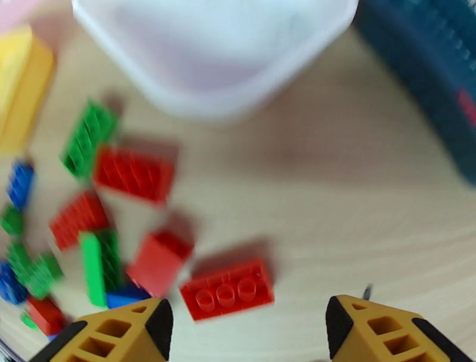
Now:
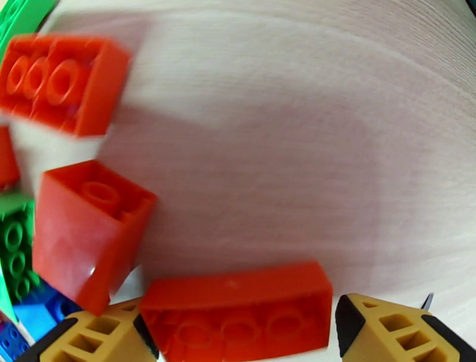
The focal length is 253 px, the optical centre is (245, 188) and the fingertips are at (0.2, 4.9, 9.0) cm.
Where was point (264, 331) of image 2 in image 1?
[237, 292]
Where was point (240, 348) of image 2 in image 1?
[230, 302]
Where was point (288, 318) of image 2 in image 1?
[248, 283]
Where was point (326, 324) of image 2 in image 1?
[269, 287]
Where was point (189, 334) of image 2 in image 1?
[202, 297]
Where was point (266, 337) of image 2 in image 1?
[239, 296]
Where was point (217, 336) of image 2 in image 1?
[218, 296]
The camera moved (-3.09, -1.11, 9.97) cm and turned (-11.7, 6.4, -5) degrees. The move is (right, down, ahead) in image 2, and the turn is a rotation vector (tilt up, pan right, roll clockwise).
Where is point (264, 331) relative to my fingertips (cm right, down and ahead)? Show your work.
Same point in image 1: (237, 292)
Lens distortion: small
Corrected for the turn = (237, 292) rotated by (11.7, -6.4, 5) degrees = (203, 234)
Disparity in y = 234 − 331 = -97 px
Pixels from centre = 234 − 188 = 46 px
Depth = (focal length × move down − pixels from centre × move ahead) / disparity = (253 × (-1.11) − 46 × 9.97) / (-97) = (-280.83 − 458.62) / (-97) = -739.45 / (-97) = 7.6 cm
Right of the camera ≈ 0.7 cm
Down from the camera ≈ 4.9 cm
Offset = (right, down, depth) − fingertips = (0.7, 4.9, 7.6) − (0.2, 4.9, 9.0) = (0.5, 0.0, -1.4) cm
Between the fingers? yes
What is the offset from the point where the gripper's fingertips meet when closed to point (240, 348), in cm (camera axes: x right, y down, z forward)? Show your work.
Same point in image 1: (230, 302)
Lens distortion: too large to triangulate
Depth by eye ≈ 7.4 cm
Right of the camera ≈ -0.2 cm
Down from the camera ≈ 5.6 cm
Offset = (right, down, depth) − fingertips = (-0.2, 5.6, 7.4) − (0.2, 4.9, 9.0) = (-0.4, 0.7, -1.6) cm
Between the fingers? yes
